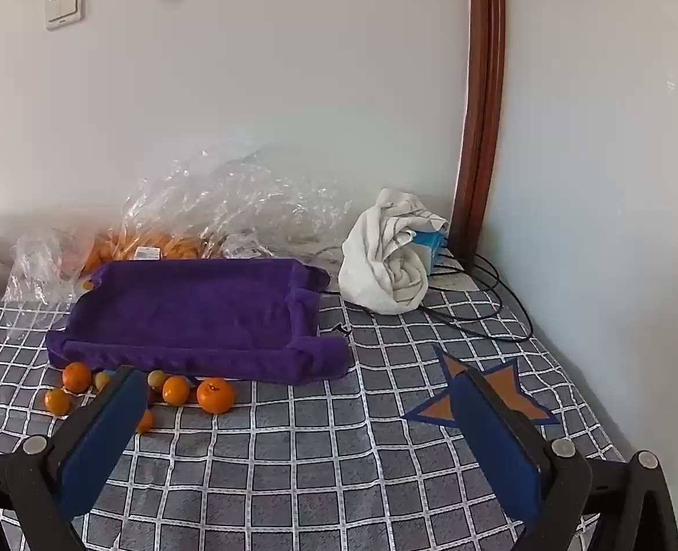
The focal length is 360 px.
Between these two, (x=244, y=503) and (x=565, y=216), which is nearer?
(x=244, y=503)

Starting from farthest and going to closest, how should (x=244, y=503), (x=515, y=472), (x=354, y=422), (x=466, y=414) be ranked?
1. (x=354, y=422)
2. (x=244, y=503)
3. (x=466, y=414)
4. (x=515, y=472)

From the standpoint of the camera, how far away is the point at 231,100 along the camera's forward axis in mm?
563

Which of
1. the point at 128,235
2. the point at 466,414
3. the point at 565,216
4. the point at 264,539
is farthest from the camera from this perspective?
the point at 128,235

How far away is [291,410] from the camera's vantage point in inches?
14.56

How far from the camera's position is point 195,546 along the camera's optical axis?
230 mm

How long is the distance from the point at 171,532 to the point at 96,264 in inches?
20.37

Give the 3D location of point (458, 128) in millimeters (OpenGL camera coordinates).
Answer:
(254, 300, -670)

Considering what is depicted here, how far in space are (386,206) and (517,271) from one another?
279 mm

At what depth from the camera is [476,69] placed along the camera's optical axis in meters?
0.57

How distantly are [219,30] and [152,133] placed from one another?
22.9 centimetres

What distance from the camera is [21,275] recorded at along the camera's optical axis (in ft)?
1.46

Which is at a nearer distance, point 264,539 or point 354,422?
point 264,539

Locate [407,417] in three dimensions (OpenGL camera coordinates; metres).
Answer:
(0.080, -0.157, -0.373)

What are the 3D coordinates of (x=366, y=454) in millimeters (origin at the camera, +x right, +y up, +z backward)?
(31, -182, -333)

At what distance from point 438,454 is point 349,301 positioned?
10.12 inches

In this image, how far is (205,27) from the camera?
0.48 meters

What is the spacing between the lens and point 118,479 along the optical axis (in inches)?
10.55

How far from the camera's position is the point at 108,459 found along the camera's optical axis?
7.2cm

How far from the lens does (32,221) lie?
0.58 meters

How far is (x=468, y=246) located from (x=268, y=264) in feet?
1.47

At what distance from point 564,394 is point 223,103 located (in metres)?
0.71

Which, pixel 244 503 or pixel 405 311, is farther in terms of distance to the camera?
pixel 405 311
